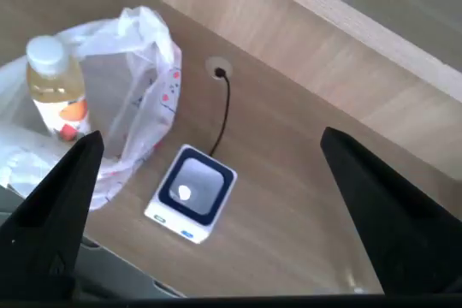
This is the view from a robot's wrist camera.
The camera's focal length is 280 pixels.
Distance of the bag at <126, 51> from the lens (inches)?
~18.8 in
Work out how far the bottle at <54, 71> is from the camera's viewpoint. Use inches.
~12.1 in
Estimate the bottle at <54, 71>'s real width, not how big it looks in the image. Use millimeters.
~64 mm
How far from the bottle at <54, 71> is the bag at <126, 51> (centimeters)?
~19.3 cm
